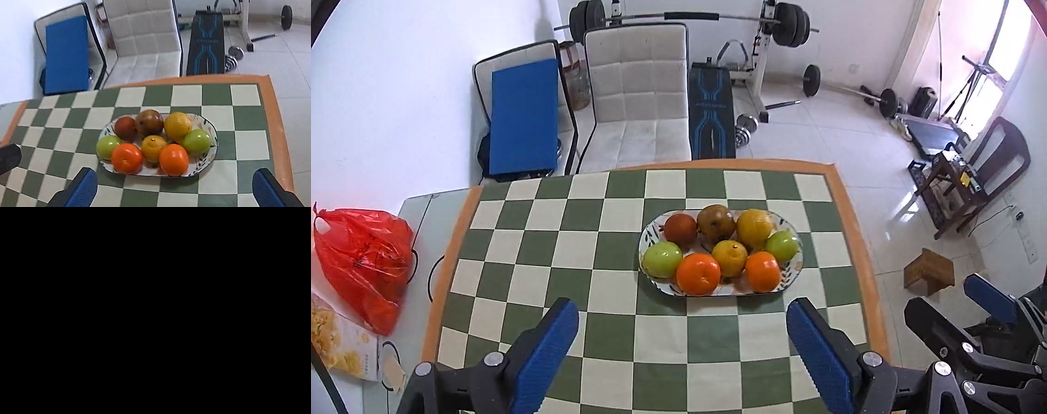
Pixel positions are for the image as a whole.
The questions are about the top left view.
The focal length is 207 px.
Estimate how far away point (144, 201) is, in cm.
39.8
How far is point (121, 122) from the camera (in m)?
0.46
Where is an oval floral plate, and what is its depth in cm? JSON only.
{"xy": [210, 150], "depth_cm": 42.8}
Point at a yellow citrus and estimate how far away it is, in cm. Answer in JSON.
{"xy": [177, 125], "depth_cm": 43.0}
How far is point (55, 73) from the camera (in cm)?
106.1
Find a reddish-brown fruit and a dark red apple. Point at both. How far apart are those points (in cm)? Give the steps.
Reddish-brown fruit: pixel (125, 127), depth ≈ 45.2 cm
Dark red apple: pixel (149, 122), depth ≈ 43.8 cm
Gap in the image plane ≈ 5.7 cm
Depth gap = 45.2 − 43.8 = 1.4 cm
Distance = √(gap in the image plane² + depth gap²) = √(5.7² + 1.4²) = 5.9 cm
